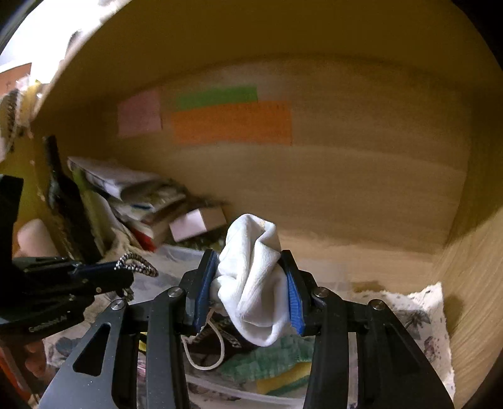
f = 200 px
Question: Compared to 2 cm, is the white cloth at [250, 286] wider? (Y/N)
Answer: Y

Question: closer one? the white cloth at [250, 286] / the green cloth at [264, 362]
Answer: The white cloth

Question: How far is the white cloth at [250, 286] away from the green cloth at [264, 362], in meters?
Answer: 0.106 m

